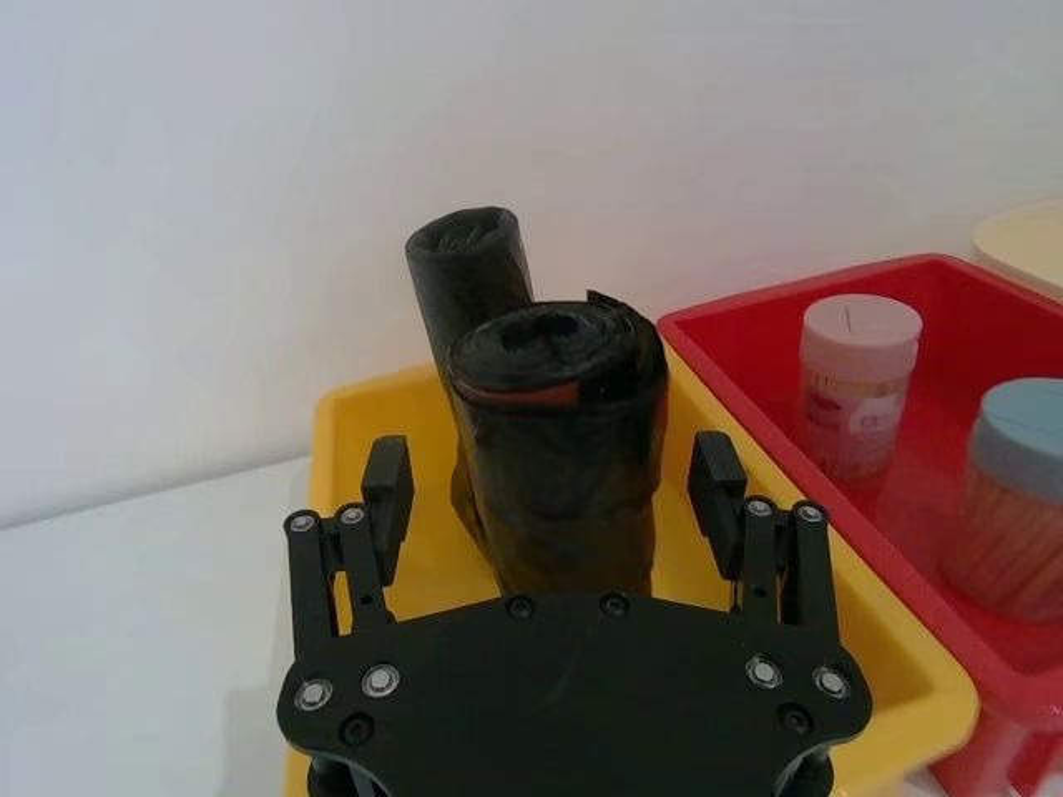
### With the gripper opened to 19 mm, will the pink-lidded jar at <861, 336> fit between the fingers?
No

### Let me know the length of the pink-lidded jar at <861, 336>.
About 92 mm.

